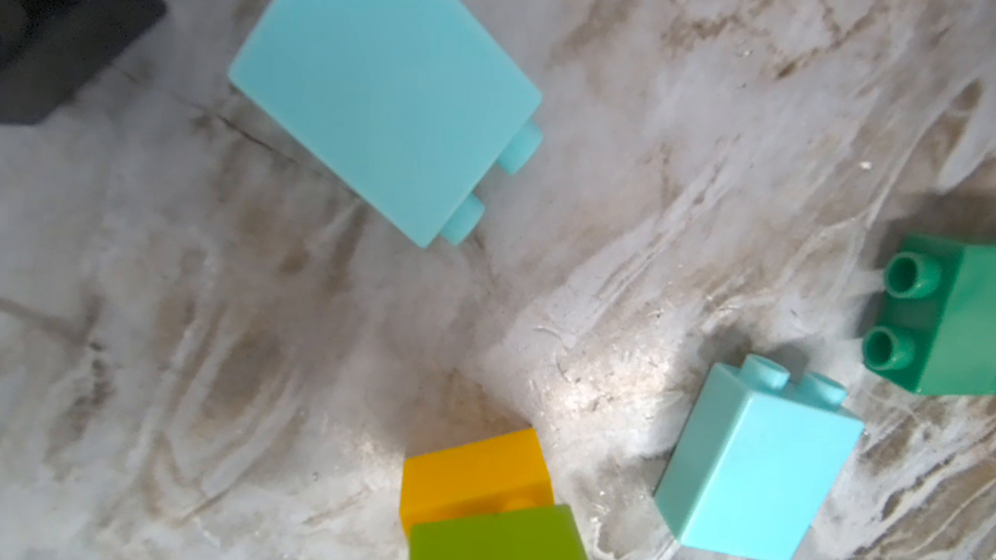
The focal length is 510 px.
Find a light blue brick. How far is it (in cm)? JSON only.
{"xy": [371, 62], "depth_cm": 7.8}
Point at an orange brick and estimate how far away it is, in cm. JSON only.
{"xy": [486, 477], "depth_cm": 10.8}
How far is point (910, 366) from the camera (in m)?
0.11
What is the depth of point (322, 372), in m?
0.11
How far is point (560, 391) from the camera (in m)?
0.12
